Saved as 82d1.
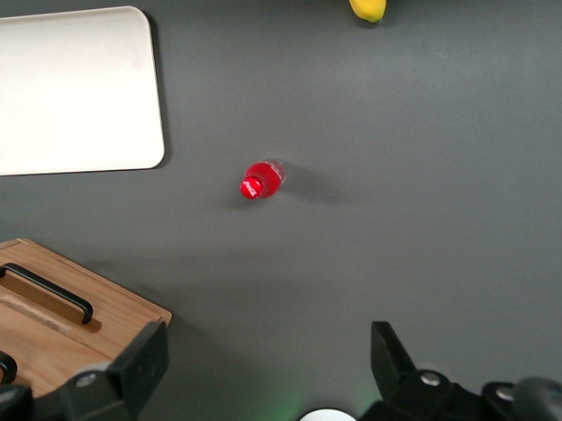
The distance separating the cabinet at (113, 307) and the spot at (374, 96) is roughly 594 mm.
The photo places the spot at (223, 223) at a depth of 645 mm.
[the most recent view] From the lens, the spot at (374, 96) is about 572 mm away.
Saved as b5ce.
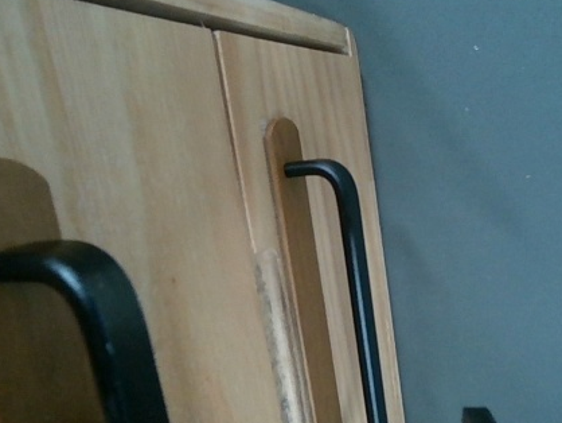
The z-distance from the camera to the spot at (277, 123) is 249 mm.
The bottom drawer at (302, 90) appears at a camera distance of 280 mm.
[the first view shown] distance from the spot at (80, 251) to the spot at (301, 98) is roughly 521 mm
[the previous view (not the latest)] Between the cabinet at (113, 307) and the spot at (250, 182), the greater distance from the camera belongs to the cabinet at (113, 307).
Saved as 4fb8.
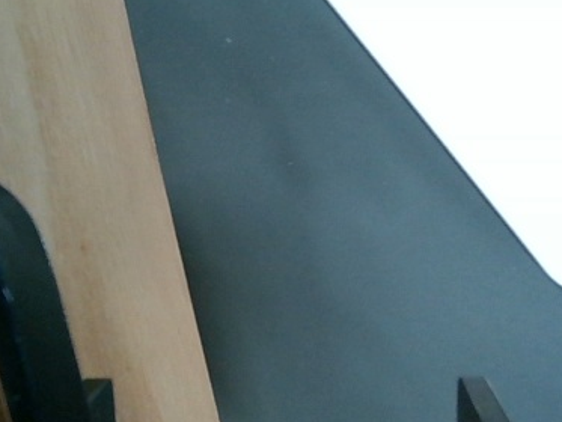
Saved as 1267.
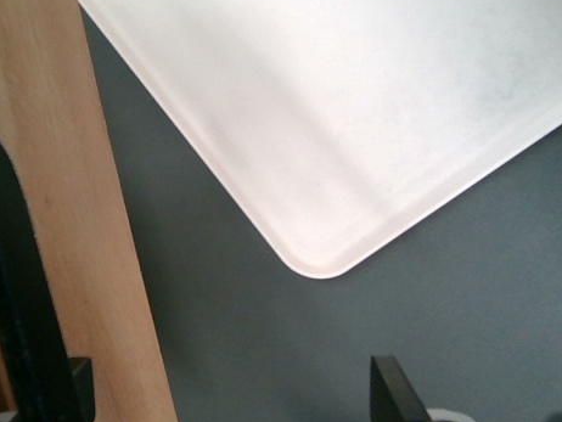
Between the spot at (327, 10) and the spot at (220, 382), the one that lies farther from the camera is the spot at (220, 382).
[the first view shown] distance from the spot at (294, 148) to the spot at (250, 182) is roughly 193 mm
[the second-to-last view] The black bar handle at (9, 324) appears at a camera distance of 101 mm.
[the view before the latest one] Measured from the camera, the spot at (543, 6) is 301 mm away.
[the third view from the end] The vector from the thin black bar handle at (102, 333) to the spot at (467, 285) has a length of 299 mm.
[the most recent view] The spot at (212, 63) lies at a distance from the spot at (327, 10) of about 91 mm.
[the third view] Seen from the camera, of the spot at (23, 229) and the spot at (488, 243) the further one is the spot at (488, 243).
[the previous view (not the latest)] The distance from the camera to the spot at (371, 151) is 356 mm.
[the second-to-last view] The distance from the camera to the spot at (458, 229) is 348 mm.
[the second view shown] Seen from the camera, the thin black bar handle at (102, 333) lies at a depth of 112 mm.
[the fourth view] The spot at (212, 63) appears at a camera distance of 346 mm.
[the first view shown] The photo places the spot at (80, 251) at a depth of 688 mm.
